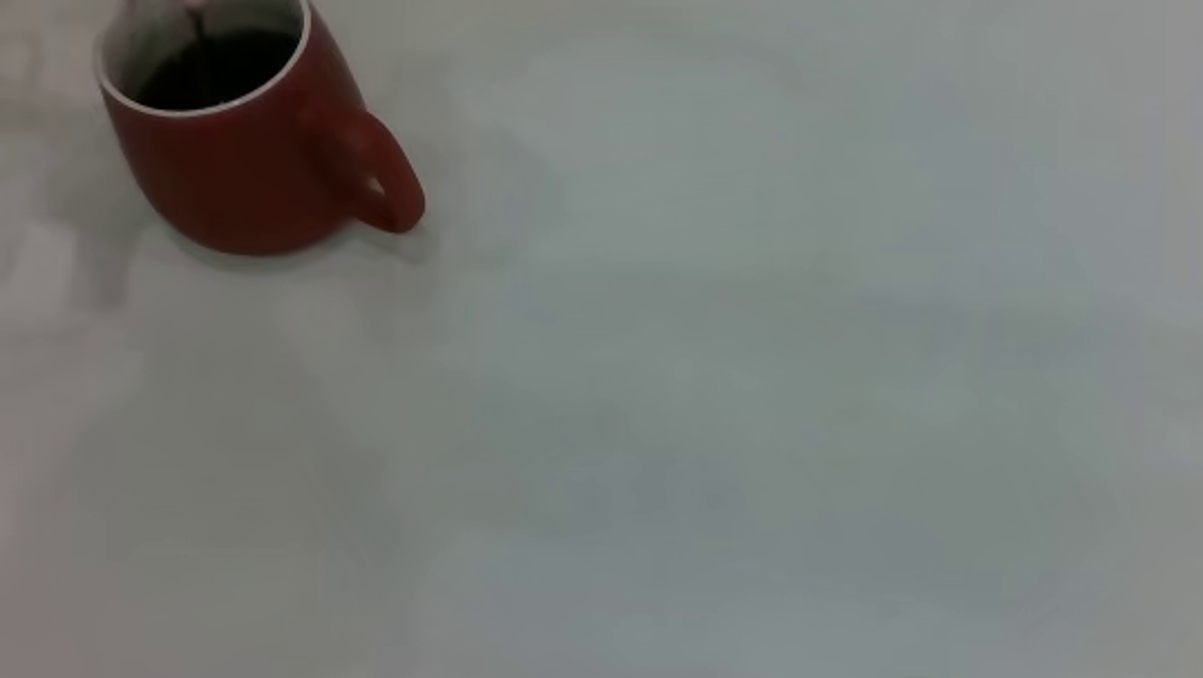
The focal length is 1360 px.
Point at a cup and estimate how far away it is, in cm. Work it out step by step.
Position in the image: (249, 157)
Opposite edges: (139, 186), (342, 60)
Size in pixels = √((342 - 139)² + (186 - 60)²) = 239 px
Real size ≈ 9.6 cm
Depth = focal length · real size / size in pixels = 1360 · 9.6 / 239 = 54.6 cm
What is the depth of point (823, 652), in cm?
49.5
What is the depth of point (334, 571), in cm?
51.1
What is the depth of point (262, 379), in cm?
55.1
